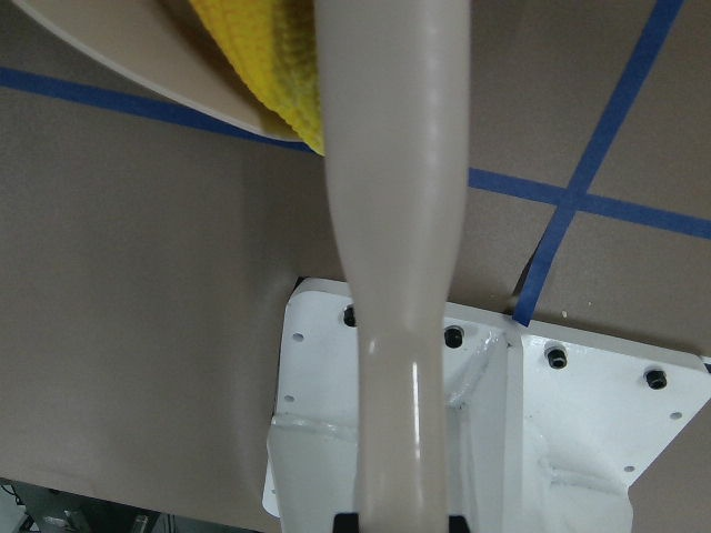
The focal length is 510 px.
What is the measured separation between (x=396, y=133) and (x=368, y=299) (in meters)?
0.04

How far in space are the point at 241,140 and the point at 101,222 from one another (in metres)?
0.10

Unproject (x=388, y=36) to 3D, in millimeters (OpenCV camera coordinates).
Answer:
(7, -50, 113)

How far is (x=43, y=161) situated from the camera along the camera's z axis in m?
0.28

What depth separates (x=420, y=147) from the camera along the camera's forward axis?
0.375 ft

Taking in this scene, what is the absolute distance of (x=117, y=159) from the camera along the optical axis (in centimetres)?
27.0

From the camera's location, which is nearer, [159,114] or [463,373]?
[159,114]

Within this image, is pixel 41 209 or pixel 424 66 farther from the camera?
pixel 41 209

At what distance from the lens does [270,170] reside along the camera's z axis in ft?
0.87

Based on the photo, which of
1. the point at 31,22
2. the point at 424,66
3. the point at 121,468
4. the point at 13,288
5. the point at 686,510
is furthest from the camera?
the point at 121,468

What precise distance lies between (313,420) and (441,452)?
0.833 ft

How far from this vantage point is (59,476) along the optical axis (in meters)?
0.46

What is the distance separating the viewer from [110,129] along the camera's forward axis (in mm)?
260

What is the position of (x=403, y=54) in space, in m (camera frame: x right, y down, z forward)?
(0.010, -0.046, 0.113)

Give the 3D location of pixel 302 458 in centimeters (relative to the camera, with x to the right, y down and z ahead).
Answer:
(-3.6, 13.0, 34.5)

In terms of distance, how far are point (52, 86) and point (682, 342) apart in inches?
14.42

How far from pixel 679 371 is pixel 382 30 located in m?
0.28

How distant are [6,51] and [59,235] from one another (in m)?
0.10

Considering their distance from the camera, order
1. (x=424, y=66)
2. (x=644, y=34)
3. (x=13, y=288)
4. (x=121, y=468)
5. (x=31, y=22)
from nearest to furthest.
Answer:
(x=424, y=66), (x=644, y=34), (x=31, y=22), (x=13, y=288), (x=121, y=468)

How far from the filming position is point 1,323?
1.157 ft

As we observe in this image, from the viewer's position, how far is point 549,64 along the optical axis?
22.0 cm

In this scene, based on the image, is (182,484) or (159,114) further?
(182,484)

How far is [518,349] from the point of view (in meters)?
0.28
